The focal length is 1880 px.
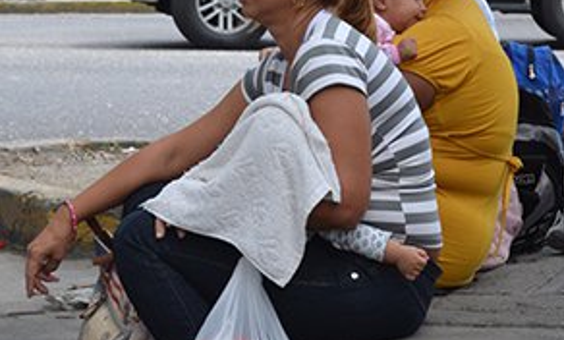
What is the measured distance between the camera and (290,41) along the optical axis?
163 inches

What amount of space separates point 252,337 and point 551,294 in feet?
3.54

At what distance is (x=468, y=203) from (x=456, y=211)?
56 mm

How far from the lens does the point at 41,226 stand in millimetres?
6319

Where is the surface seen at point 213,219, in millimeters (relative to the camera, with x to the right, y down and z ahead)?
(-139, 100, 3841)

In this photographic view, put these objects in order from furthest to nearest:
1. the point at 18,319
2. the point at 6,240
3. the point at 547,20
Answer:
the point at 547,20, the point at 6,240, the point at 18,319

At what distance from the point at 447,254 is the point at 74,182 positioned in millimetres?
2560

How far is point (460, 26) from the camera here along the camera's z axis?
4825 millimetres

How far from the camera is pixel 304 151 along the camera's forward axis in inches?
150

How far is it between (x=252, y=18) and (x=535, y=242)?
151 cm

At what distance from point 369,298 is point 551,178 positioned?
1.63m

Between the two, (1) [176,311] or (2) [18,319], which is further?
(2) [18,319]

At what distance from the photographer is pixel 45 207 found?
6301 mm

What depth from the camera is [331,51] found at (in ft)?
13.1

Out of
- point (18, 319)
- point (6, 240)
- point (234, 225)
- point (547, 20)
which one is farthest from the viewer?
point (547, 20)

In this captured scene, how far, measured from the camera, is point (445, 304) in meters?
4.50

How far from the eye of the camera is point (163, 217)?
3.87 meters

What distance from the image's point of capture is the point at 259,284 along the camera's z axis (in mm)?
3858

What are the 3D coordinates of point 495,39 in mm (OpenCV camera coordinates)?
(557, -340, 4889)

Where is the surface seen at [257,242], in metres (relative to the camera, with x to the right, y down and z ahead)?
(-0.05, 0.15, 3.82)

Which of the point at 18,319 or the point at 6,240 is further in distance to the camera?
the point at 6,240

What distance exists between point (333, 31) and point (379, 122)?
0.76 ft

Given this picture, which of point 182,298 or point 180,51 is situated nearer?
point 182,298
